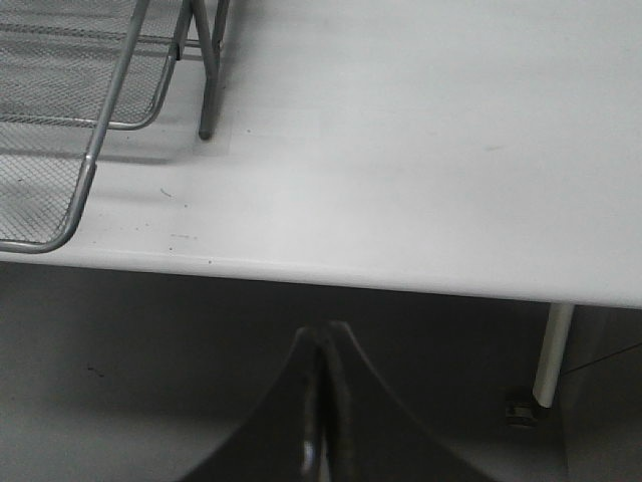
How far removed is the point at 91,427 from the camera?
1.018 m

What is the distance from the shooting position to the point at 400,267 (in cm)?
37.0

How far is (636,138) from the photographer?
1.381 feet

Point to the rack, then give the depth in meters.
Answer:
(89, 151), 0.266 meters

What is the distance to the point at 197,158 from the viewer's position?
0.410 meters

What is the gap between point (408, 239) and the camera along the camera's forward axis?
0.380 meters

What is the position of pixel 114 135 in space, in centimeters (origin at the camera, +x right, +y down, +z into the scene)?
(-17.1, -7.9, 41.9)

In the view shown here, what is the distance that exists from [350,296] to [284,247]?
22.56 inches

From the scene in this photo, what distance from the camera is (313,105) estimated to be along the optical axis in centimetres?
43.5

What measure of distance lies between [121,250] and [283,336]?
729 mm

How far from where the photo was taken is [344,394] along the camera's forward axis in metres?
0.082

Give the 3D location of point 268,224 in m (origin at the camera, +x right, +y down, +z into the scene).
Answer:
(-0.039, -0.004, 0.385)

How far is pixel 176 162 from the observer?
1.339 feet

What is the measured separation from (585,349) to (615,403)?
0.086 metres

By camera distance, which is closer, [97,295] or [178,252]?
[178,252]

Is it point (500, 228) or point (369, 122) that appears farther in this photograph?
point (369, 122)

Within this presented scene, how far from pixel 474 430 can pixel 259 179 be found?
2.600 ft

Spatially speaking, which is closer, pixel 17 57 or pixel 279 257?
pixel 279 257
